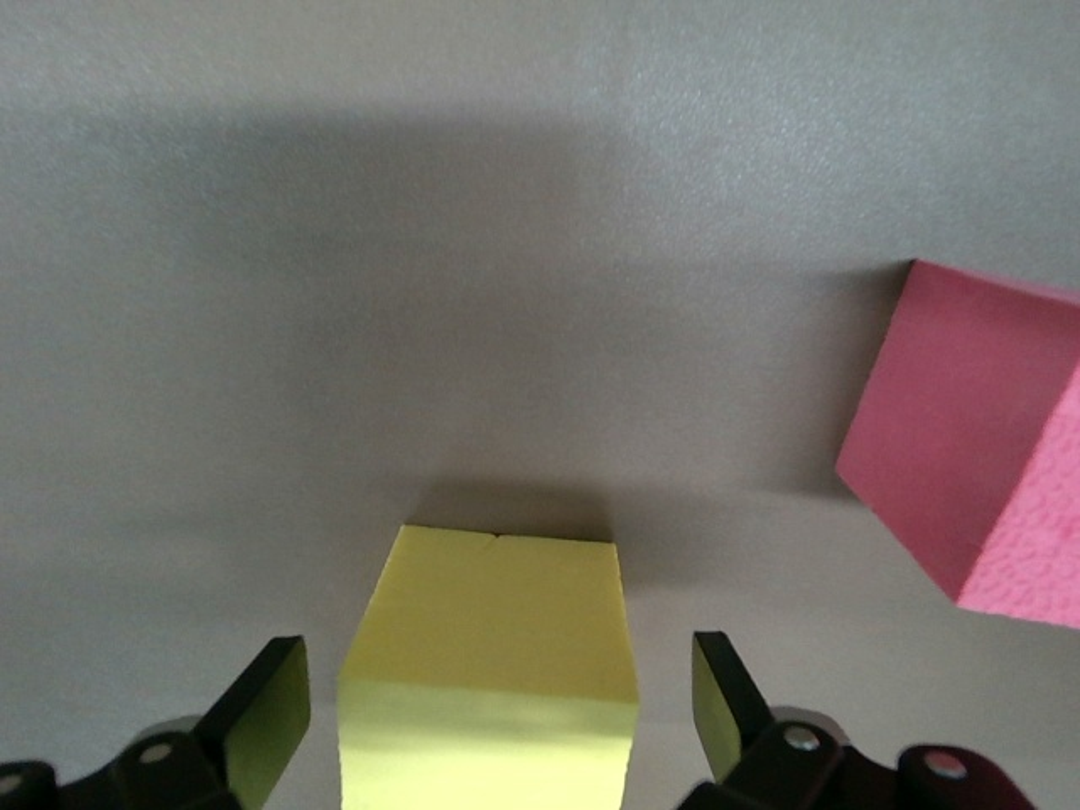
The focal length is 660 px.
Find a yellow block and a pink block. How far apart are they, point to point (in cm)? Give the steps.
Yellow block: pixel (490, 684), depth ≈ 13.3 cm
Pink block: pixel (962, 446), depth ≈ 13.1 cm
Gap in the image plane ≈ 10.8 cm
Depth gap = 13.3 - 13.1 = 0.2 cm
Straight-line distance = sqrt(gap in the image plane^2 + depth gap^2) = sqrt(10.8^2 + 0.2^2) = 10.8 cm
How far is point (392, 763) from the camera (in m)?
0.14
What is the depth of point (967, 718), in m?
0.21
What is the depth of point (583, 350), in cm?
16.7
